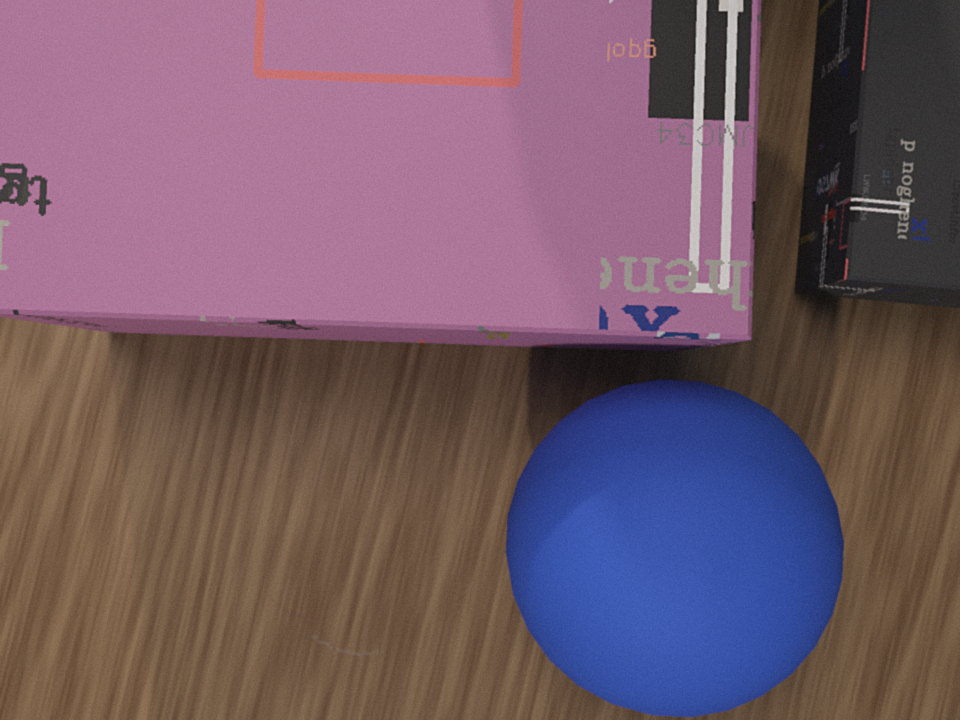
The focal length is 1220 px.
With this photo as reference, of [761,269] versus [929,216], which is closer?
[929,216]

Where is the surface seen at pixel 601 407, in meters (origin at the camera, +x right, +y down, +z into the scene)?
(0.023, 0.009, 0.235)

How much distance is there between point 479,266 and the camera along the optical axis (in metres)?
0.203

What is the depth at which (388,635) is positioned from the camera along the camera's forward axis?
10.92 inches

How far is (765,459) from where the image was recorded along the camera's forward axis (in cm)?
22.1

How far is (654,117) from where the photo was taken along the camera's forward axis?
203 mm

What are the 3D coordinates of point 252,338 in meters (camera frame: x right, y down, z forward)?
(-0.052, -0.005, 0.278)

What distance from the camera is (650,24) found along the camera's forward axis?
204 millimetres

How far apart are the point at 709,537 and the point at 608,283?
0.048 metres

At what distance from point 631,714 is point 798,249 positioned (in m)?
0.113

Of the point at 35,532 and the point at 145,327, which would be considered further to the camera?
the point at 35,532

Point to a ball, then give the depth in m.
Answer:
[674, 548], 0.212 m

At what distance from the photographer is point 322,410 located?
10.96 inches

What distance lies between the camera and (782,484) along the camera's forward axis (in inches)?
8.65

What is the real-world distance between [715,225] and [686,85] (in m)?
0.024

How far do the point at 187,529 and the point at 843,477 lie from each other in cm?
15.1

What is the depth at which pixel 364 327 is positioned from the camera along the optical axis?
0.207 meters

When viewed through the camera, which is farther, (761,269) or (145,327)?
(761,269)
